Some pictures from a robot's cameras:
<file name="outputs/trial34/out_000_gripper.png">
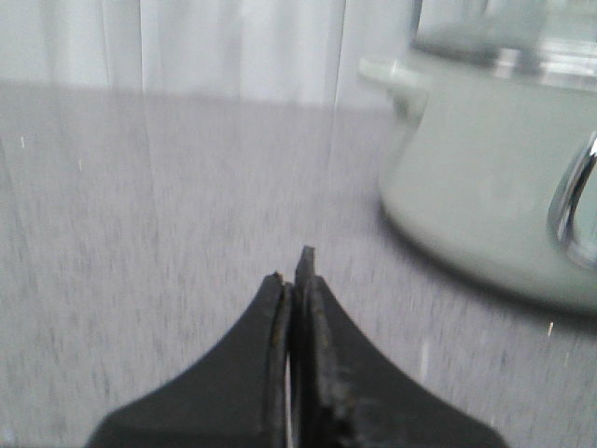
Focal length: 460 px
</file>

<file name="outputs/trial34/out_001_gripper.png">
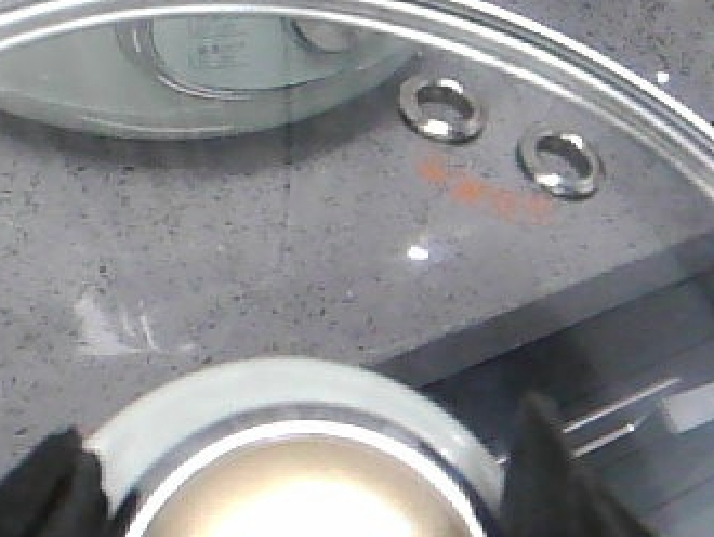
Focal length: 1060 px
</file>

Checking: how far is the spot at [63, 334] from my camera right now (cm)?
Estimated at 32.2 cm.
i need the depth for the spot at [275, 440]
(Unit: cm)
I'd estimate 11.1 cm.
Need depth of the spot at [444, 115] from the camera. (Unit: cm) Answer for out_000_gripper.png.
Depth: 28.3 cm.
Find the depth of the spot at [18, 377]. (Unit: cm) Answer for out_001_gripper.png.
Somewhere near 31.2 cm.
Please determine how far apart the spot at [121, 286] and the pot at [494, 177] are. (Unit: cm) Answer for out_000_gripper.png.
I'd say 23.0 cm.
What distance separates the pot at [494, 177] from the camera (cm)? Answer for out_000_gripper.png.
26.4 cm or so.
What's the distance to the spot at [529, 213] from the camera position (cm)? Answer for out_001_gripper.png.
37.6 cm or so.
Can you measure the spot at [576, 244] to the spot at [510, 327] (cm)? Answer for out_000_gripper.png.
I get 6.2 cm.
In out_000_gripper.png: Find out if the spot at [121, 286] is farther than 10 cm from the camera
yes
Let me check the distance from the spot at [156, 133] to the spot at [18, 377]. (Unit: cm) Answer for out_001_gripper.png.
8.9 cm
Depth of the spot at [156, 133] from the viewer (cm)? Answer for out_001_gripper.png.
Somewhere near 34.0 cm.
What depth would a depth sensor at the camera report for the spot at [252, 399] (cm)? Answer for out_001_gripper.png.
Roughly 12.1 cm.
